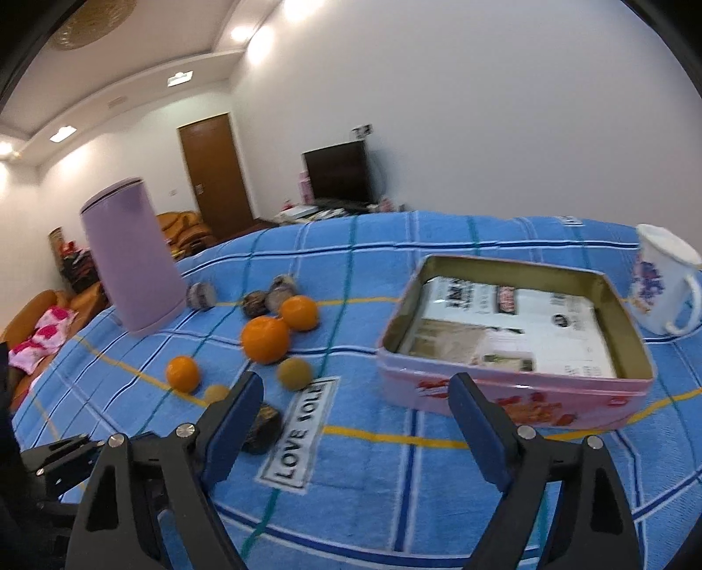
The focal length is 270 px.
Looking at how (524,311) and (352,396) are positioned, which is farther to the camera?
(524,311)

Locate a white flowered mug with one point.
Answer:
(664, 280)

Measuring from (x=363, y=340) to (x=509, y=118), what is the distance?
4.147ft

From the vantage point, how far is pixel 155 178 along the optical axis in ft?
9.916

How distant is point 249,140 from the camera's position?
324.1 centimetres

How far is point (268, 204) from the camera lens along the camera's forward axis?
3.665 meters

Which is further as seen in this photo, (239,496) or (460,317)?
(460,317)

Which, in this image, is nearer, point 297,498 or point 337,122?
point 297,498

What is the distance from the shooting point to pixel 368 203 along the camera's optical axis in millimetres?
1726

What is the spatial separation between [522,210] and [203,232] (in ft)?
10.949

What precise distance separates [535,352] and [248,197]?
473.5 cm

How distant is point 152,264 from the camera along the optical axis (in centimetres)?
31.5

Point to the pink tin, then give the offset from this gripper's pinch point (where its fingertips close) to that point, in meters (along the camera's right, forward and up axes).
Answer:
[513,394], offset (0.092, 0.002, -0.018)

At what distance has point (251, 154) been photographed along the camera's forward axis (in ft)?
11.181

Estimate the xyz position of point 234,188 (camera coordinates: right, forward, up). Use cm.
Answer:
(-198.7, 389.0, 189.5)

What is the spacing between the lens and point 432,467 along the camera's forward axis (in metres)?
0.131

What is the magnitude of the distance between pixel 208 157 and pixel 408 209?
12.095ft

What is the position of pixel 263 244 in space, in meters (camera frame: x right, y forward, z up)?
(-0.137, 0.388, 0.088)

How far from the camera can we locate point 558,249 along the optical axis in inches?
10.12
